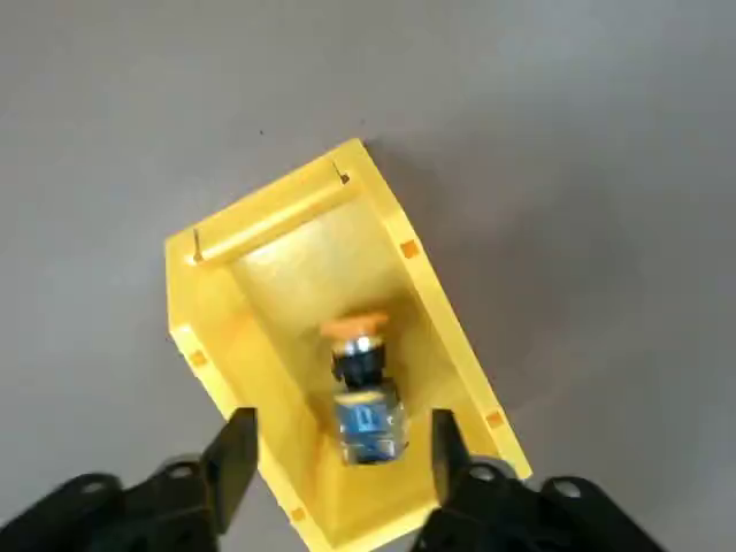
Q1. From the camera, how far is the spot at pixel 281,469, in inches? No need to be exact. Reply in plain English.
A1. The spot at pixel 281,469 appears at a camera distance of 8 inches.

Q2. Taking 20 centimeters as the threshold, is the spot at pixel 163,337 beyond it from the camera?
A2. yes

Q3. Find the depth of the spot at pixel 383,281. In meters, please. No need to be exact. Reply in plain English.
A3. The spot at pixel 383,281 has a depth from the camera of 0.26 meters.

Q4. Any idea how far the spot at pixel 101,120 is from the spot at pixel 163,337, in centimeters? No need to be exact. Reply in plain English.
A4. The straight-line distance between the spot at pixel 101,120 and the spot at pixel 163,337 is 13 centimeters.

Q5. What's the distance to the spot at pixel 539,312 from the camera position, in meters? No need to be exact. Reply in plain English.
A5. Relative to the camera, the spot at pixel 539,312 sits at a depth of 0.27 meters.

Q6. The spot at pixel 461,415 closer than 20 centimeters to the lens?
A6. no

